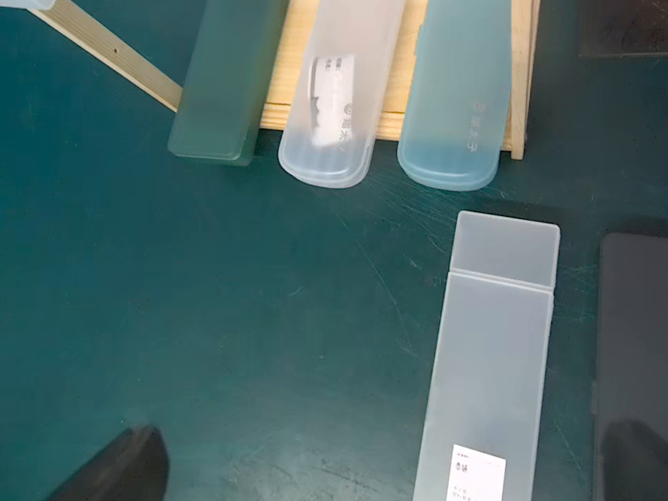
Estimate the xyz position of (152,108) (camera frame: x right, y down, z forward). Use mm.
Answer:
(-186, -140, 493)

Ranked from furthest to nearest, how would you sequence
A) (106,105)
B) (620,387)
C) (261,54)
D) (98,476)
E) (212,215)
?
(106,105)
(212,215)
(261,54)
(620,387)
(98,476)

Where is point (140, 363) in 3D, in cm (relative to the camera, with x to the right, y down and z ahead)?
(-16.4, 8.8, 43.4)

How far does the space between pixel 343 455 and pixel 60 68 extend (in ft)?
1.650

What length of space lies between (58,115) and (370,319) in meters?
0.417

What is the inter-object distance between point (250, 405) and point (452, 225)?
207 mm

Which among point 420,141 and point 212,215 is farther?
point 212,215

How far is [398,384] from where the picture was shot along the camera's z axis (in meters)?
0.355

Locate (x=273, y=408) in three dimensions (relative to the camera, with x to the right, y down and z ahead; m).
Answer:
(-0.045, 0.112, 0.384)

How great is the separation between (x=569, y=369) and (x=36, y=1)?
37.3 cm

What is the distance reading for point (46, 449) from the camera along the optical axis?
1.473ft

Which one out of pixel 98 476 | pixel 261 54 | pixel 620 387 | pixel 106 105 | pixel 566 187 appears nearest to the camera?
pixel 98 476

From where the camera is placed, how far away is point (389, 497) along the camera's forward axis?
34.3 centimetres

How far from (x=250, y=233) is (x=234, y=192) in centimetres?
4.2

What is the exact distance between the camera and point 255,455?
1.250 feet

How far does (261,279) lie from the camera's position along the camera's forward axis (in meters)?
0.411

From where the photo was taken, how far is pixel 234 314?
0.412 metres

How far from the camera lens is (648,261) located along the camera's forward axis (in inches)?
11.62

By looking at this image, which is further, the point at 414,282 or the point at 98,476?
the point at 414,282

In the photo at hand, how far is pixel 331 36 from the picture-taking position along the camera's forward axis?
39.0 centimetres

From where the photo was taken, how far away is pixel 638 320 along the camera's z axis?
29.3 centimetres

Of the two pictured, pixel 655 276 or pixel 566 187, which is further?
pixel 566 187

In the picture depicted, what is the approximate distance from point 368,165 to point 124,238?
0.253m
